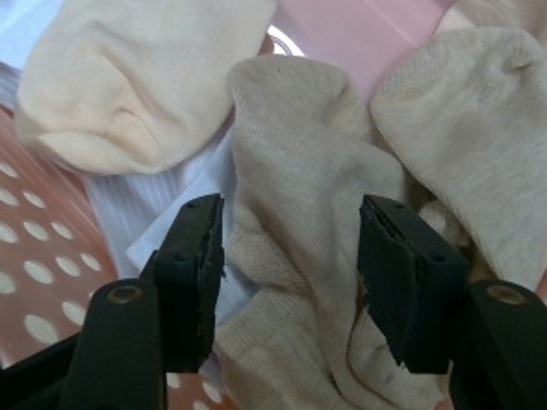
How far does the point at [312, 173] lie from the point of view of this shot? Reply in plain English. About 115 millimeters.
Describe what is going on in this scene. A black two-jawed gripper is positioned over a pile of beige and cream socks. The socks lie with some white fabric in a pink plastic basket that has holes in its side.
For the point at [49, 288] and the cream sock @ [134, 64], which is farther from the camera? Reply in plain English. The cream sock @ [134, 64] is farther.
I want to know how far the point at [69, 62] is from the camera. Reply in plain English. Its depth is about 139 millimeters.
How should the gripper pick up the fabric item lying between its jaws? Pinch the soft fabric and lift gently.
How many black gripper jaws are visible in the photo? There are two black gripper jaws.
